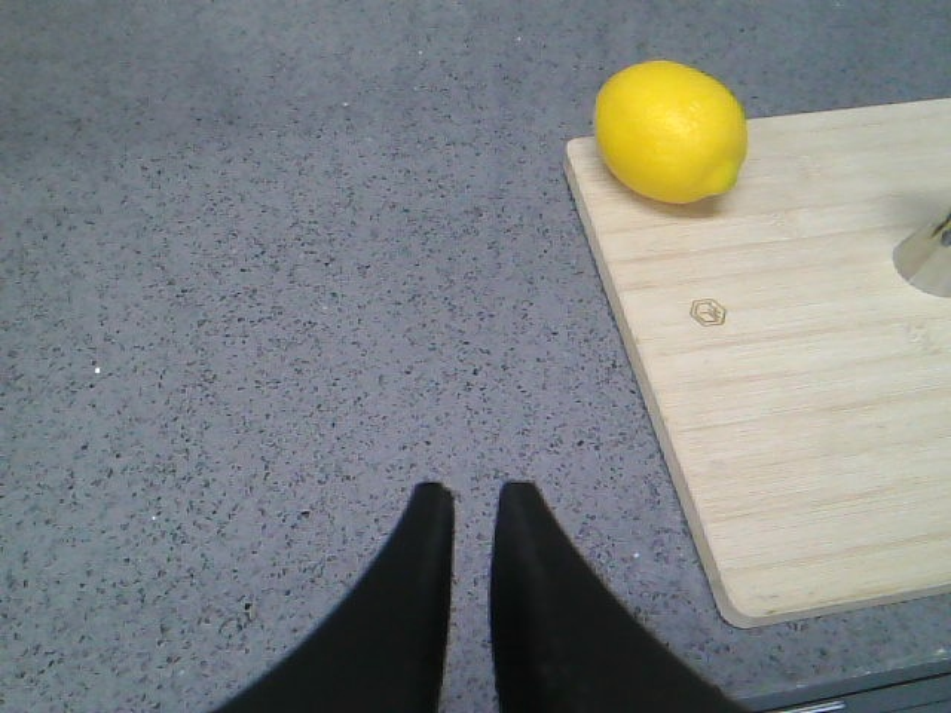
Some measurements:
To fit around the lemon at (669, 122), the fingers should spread 7.5cm.
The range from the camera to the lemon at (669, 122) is 35.8cm.
